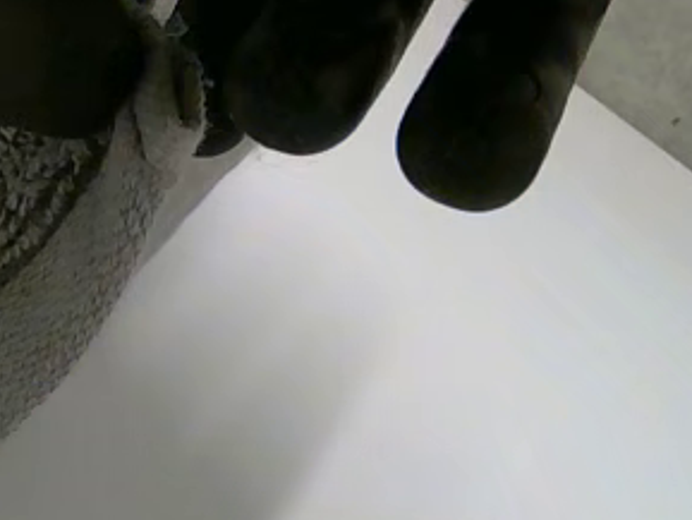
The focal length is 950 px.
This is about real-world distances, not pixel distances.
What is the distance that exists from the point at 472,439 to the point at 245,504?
0.274ft

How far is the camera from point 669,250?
51.2 centimetres

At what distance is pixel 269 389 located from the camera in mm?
241

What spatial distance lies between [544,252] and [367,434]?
0.164 m

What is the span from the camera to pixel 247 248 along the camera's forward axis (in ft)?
0.898

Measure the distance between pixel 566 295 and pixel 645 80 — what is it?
1.038 ft

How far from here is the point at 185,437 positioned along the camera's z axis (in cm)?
21.5

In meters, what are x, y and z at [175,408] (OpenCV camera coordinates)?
(-0.040, 0.035, 0.219)

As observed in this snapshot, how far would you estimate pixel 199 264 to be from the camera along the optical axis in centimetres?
25.8

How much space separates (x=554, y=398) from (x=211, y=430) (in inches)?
5.04

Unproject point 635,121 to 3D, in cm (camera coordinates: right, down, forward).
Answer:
(18.1, -8.9, 63.7)

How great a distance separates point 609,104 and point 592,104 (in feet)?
0.074

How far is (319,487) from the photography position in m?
0.228

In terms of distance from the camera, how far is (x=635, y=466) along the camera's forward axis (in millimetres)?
309

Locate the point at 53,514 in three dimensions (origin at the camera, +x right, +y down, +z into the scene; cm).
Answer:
(-5.7, 5.0, 18.1)

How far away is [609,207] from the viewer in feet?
1.678

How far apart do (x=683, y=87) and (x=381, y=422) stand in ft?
1.453

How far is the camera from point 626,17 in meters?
0.617
